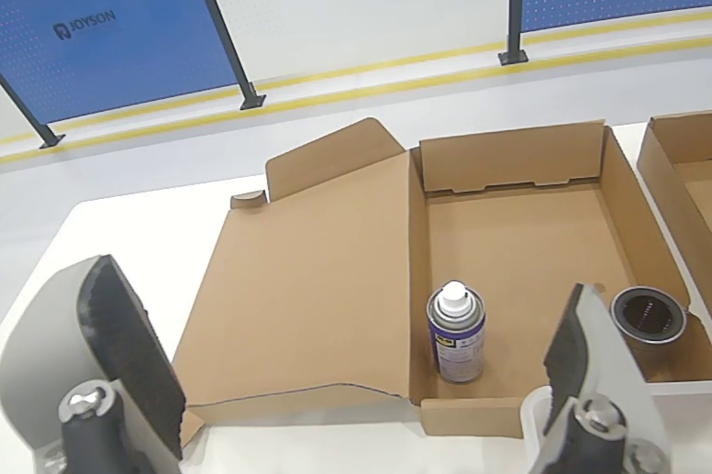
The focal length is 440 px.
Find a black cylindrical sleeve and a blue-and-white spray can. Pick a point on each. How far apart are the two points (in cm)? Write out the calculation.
Black cylindrical sleeve: at (649, 320), depth ≈ 33.1 cm
Blue-and-white spray can: at (457, 331), depth ≈ 32.5 cm
Difference in the image plane ≈ 15.1 cm
Depth difference = 33.1 - 32.5 = 0.6 cm
Total distance = √(difference in the image plane² + depth difference²) = √(15.1² + 0.6²) = 15.1 cm
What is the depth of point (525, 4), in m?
2.126
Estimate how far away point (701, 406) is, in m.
0.269
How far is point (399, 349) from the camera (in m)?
0.356
